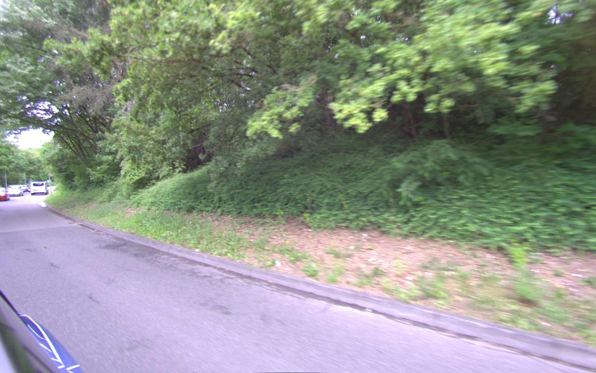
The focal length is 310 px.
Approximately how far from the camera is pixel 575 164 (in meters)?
4.56

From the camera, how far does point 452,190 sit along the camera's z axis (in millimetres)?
5348

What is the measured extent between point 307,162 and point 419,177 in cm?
373

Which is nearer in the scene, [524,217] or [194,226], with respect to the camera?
[524,217]

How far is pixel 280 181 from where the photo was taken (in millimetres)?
8151

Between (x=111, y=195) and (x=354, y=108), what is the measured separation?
16.1 m

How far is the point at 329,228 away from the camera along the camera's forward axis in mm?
6183

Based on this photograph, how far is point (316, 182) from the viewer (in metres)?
6.90

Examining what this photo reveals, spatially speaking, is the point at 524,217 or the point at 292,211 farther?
the point at 292,211

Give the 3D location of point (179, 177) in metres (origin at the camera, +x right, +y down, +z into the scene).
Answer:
(-4.62, -0.30, 12.56)

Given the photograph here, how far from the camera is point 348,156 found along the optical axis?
7682 millimetres

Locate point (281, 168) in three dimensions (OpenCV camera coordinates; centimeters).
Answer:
(-35, -49, 888)

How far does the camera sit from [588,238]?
3811 millimetres

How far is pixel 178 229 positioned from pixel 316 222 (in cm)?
405

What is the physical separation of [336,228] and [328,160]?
7.68 feet

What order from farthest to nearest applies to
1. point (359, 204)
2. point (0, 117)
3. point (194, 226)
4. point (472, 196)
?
point (0, 117) > point (194, 226) > point (359, 204) > point (472, 196)

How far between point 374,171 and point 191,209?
237 inches

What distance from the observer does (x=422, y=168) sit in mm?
5232

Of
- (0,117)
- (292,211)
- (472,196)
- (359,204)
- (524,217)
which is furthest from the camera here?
(0,117)

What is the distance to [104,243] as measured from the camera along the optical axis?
868 centimetres

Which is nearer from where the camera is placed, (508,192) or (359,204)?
(508,192)

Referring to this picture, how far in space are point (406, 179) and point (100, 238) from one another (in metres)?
9.12

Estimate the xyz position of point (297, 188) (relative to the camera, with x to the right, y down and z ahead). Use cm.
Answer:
(10, 7, 744)
